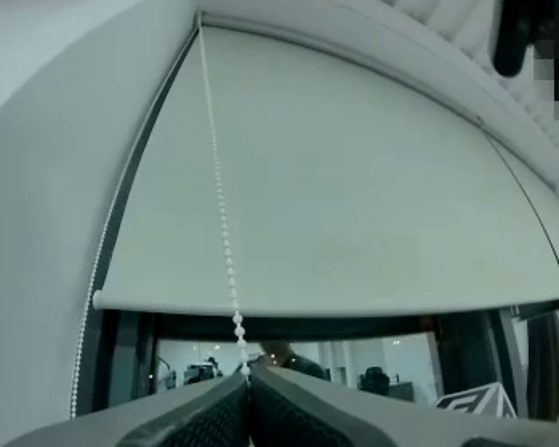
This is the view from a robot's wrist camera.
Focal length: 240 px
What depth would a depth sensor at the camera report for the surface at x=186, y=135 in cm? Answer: roughly 40.9 cm
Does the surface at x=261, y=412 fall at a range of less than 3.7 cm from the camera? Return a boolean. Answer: false
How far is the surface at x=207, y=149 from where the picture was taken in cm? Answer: roughly 40.1 cm
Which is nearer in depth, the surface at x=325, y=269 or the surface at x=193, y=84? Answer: the surface at x=325, y=269
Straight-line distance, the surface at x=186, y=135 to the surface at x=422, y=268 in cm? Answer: roughly 48.6 cm
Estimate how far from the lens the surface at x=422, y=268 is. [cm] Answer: roughly 41.1 cm
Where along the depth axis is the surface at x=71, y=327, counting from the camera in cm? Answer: roughly 18.9 cm
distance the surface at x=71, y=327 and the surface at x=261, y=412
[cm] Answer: roughly 24.9 cm
